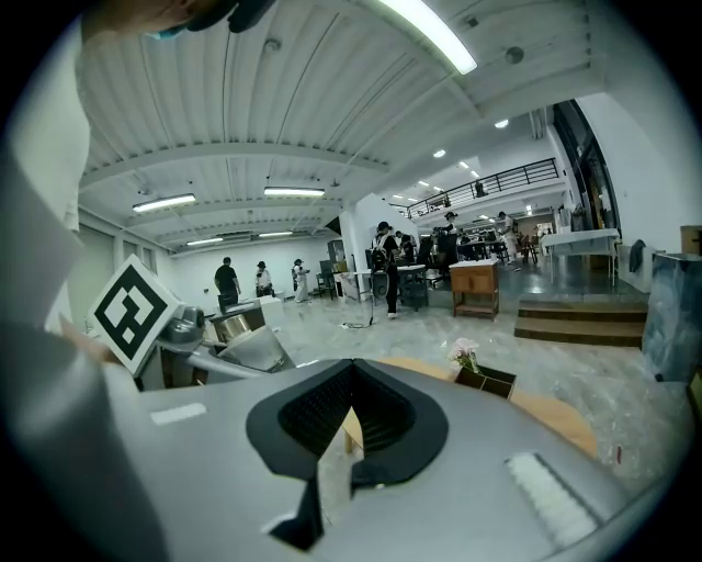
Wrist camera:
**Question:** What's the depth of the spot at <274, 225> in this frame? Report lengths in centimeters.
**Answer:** 467.0 centimeters

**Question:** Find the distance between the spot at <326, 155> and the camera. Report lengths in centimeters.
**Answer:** 212.0 centimeters

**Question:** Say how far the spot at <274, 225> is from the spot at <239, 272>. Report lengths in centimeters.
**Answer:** 184.0 centimeters

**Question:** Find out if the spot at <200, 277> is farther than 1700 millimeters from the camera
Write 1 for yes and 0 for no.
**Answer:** 1

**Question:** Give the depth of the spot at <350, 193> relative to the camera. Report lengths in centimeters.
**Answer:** 390.2 centimeters

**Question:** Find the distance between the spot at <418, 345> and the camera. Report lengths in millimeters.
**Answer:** 1661 millimeters

